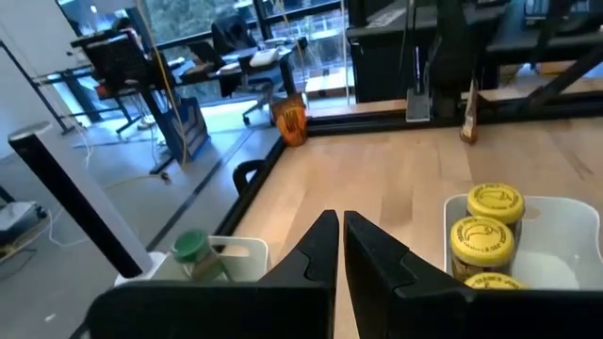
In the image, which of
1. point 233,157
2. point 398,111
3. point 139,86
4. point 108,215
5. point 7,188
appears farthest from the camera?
point 7,188

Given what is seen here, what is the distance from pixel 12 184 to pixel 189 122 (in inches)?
80.44

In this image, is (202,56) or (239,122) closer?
(202,56)

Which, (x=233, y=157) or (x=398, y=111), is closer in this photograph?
(x=398, y=111)

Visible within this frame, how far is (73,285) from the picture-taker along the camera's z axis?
1.78 metres

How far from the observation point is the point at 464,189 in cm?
48.0

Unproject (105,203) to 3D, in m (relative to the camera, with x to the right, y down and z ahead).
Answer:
(-0.986, 0.155, 1.503)

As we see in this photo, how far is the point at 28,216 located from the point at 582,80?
336.5 cm

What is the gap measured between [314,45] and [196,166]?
5.935 feet

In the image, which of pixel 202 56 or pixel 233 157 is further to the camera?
pixel 233 157

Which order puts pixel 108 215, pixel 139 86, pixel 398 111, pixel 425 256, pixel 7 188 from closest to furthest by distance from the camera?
pixel 425 256 < pixel 398 111 < pixel 108 215 < pixel 139 86 < pixel 7 188

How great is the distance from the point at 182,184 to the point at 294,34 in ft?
6.56

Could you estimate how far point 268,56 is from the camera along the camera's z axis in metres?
1.94

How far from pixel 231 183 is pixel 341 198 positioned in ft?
6.45

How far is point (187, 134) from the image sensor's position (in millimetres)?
2854

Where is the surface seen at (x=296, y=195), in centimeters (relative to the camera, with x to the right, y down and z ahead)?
(-1.5, 4.2, 56.9)

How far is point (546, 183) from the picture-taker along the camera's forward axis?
1.478ft

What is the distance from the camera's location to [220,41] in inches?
111.42

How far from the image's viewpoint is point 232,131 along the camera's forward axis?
3.25m

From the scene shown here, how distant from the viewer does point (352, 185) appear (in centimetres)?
55.2

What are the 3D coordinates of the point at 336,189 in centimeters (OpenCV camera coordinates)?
(5.9, 3.1, 55.5)

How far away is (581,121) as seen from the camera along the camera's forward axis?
0.55 m

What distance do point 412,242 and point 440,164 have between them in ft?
0.64
